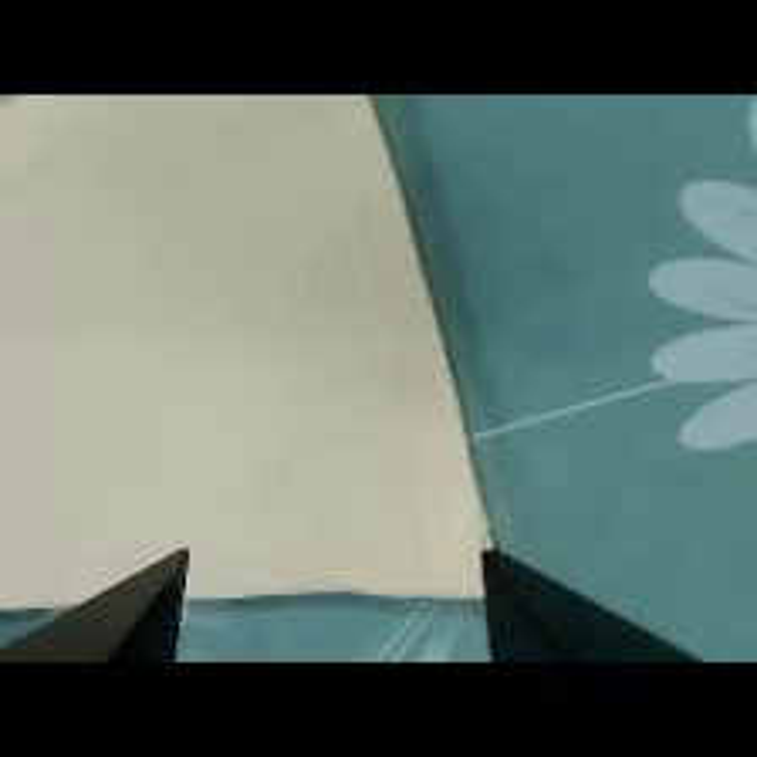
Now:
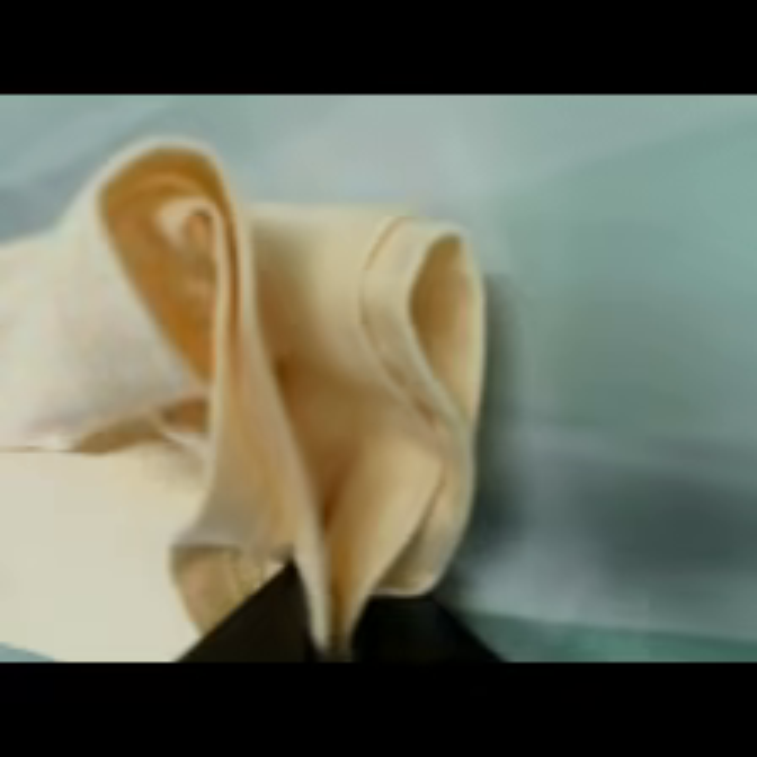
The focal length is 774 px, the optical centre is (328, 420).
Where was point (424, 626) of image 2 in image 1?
on the gripper
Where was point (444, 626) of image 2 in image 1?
on the gripper
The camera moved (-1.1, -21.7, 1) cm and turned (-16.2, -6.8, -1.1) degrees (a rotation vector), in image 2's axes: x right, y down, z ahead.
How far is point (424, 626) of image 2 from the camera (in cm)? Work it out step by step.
Same point in image 1: it moves with the camera, so can't triangulate
Depth by eye ~ 14.5 cm
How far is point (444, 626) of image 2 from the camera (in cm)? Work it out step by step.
Same point in image 1: it moves with the camera, so can't triangulate
Depth by eye ~ 14.5 cm
